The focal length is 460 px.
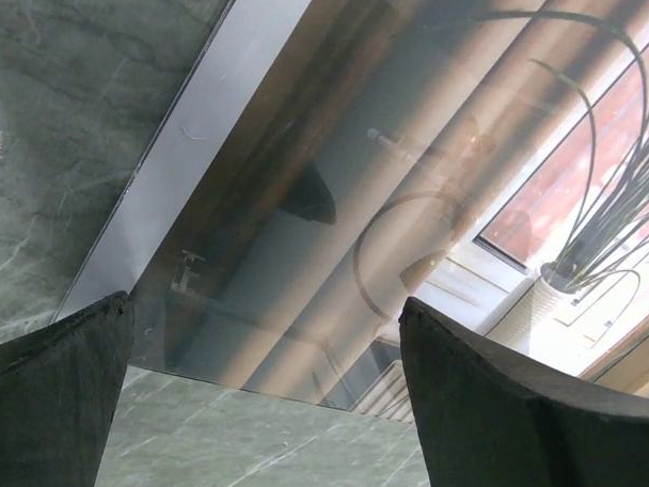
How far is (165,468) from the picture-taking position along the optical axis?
0.711 feet

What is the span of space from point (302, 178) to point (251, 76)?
3.7 cm

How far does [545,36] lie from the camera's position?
0.156 meters

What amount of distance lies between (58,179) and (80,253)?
0.026 metres

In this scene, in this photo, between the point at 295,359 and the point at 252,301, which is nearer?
the point at 252,301

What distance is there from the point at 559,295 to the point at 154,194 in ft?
0.680

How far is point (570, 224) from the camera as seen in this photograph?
21.5 centimetres

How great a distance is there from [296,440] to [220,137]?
0.174 metres

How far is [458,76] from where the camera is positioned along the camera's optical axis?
0.152 metres

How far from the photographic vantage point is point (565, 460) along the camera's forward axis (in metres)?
0.064

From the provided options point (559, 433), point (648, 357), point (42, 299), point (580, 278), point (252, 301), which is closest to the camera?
point (559, 433)

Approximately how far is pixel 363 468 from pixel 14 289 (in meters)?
0.230

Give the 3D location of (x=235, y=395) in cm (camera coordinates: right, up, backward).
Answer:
(-4.1, -6.9, -20.5)

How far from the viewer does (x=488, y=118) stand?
6.53 inches

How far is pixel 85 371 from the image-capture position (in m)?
0.107

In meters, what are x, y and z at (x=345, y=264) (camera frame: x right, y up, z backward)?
(0.008, -0.008, -0.180)

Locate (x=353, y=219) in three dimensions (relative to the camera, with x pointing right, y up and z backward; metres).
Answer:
(0.010, 0.009, -0.169)

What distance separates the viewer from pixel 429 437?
119 millimetres

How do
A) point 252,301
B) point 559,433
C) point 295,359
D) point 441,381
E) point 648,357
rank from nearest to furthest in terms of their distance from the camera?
point 559,433 → point 441,381 → point 252,301 → point 295,359 → point 648,357

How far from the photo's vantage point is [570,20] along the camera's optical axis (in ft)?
0.512

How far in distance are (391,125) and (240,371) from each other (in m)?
0.117

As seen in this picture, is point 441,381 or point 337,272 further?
point 337,272

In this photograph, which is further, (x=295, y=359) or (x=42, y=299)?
(x=295, y=359)
